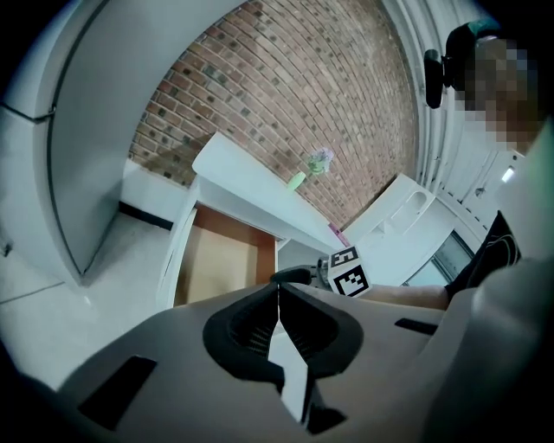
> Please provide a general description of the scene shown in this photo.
The photo is a tilted wide-angle view of an indoor room with a brick-patterned wall and white furniture, including a cabinet with an open drawer. A flower decoration stands on top of the cabinet, and a person with a blurred face is at the right. A black gripper appears in the foreground, and a cube with black and white square markers is visible near the drawer.
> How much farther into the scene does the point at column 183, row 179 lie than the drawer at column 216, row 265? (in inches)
12.9 in
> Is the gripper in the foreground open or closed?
Closed, or nearly so.
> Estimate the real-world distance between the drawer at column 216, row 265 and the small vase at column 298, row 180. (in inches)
25.2 in
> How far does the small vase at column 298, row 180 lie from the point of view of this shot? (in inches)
30.7 in
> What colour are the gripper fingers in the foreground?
Black.
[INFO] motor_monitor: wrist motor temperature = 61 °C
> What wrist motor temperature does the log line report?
The log line reports a wrist motor temperature of 61 °C.
